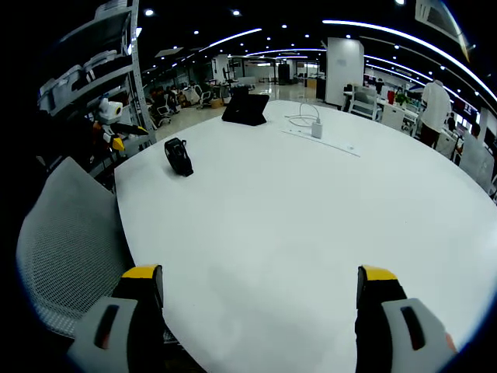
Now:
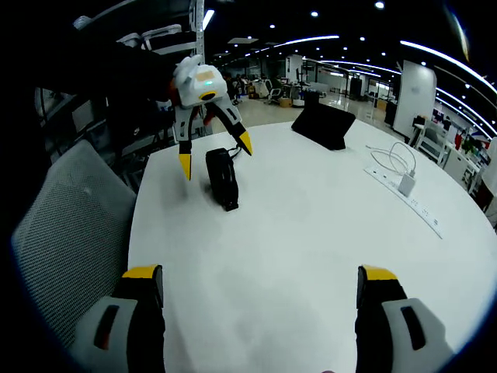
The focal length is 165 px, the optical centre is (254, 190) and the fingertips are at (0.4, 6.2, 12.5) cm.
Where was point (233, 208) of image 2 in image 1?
[189, 173]
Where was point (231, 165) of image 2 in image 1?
[183, 146]
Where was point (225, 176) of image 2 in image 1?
[180, 153]
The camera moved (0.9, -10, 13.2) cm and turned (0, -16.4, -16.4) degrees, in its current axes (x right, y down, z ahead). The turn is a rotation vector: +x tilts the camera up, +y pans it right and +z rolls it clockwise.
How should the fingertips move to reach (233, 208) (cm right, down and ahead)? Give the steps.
In image 1: (189, 173)
Lens distortion: small
Without the rotation = (189, 173) rotated by (0, 16.4, 16.4) degrees = (245, 164)
Parallax in y = 164 - 208 = -44 px
Pixels from centre = 164 - 190 = -26 px
Depth = (focal length * move down - pixels from centre * move ahead) / parallax = (165 * (-10) - (-26) * 13.2) / (-44) = (-1650 - (-343.2)) / (-44) = -1306.8 / (-44) = 29.7 cm
Right of the camera = (x - centre x) * depth / focal length = (233 - 254) * 29.7 / 165 = -3.8 cm
Down from the camera = (y - centre y) * depth / focal length = (208 - 190) * 29.7 / 165 = 3.2 cm
Offset = (right, down, depth) - fingertips = (-3.8, 3.2, 29.7) - (0.4, 6.2, 12.5) = (-4.2, -3.0, 17.2) cm
Is that point where the fingertips would close? no
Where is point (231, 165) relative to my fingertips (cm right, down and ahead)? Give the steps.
In image 1: (183, 146)
Lens distortion: too large to triangulate
Depth by eye: about 27.8 cm
Right of the camera: about -4.0 cm
Down from the camera: about -4.4 cm
Offset = (right, down, depth) - fingertips = (-4.0, -4.4, 27.8) - (0.4, 6.2, 12.5) = (-4.4, -10.6, 15.3) cm
Is that point where the fingertips would close? no
